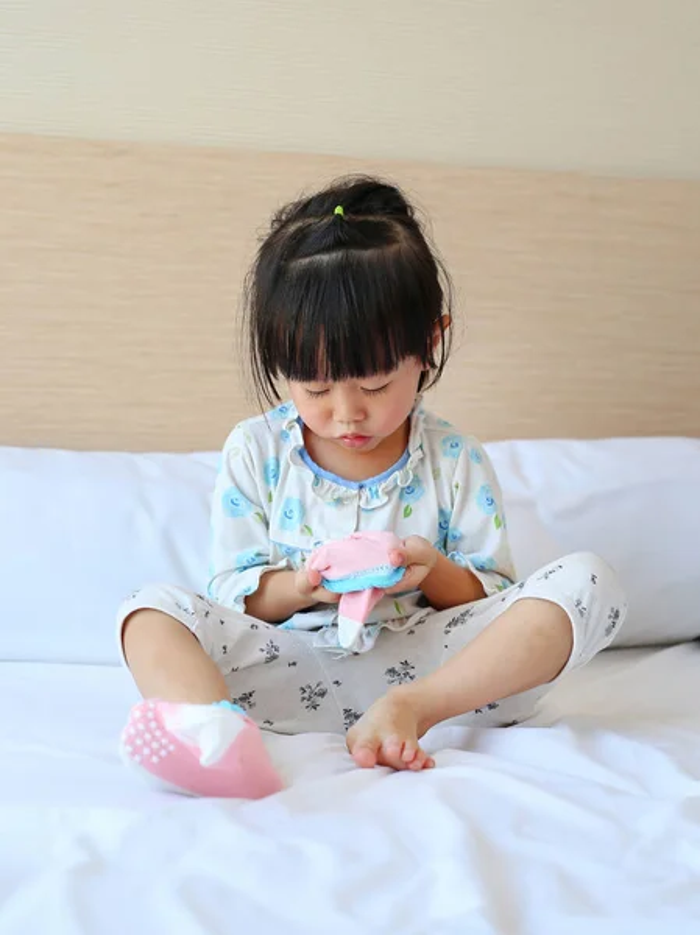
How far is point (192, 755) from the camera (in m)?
0.918
